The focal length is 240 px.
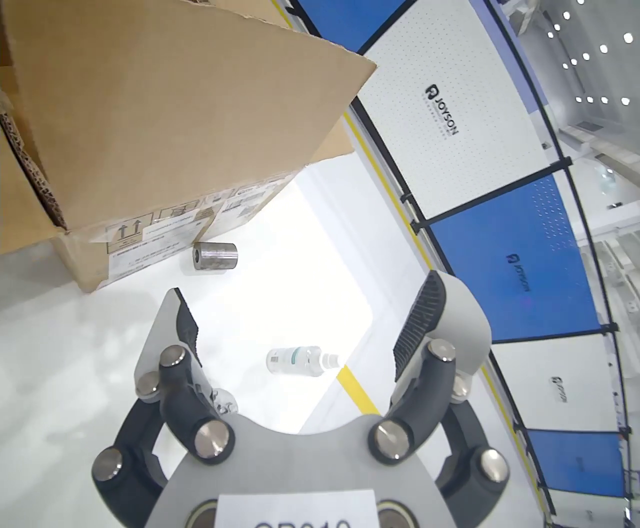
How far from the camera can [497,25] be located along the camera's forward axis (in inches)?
52.32

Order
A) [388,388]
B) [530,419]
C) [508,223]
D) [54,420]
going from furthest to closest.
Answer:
[530,419], [508,223], [388,388], [54,420]

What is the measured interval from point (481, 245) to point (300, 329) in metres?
2.230

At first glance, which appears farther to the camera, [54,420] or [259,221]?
[259,221]

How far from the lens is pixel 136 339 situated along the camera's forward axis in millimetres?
270

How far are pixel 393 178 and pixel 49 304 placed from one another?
7.821ft

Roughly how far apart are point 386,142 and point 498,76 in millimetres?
893

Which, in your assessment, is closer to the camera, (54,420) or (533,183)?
(54,420)

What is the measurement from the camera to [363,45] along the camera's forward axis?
181.4 centimetres

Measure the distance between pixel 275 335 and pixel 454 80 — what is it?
7.227 ft

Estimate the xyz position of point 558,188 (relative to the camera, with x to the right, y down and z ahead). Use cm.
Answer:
(173.6, -56.8, 154.5)

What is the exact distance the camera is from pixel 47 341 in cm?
22.3

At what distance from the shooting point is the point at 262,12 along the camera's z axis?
309 millimetres

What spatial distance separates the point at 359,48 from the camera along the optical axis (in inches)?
72.55

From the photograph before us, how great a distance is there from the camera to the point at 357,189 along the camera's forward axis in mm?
1769

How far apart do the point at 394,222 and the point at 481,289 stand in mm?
1109

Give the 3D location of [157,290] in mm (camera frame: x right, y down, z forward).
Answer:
(-190, 28, 295)

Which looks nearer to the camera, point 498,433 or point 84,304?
point 84,304

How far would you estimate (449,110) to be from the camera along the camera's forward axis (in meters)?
1.714

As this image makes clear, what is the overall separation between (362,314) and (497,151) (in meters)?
1.956

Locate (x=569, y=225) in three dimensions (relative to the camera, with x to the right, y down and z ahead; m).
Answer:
(1.873, -0.316, 1.604)

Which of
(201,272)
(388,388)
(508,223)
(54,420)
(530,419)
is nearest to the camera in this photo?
(54,420)

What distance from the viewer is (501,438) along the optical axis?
2.249m
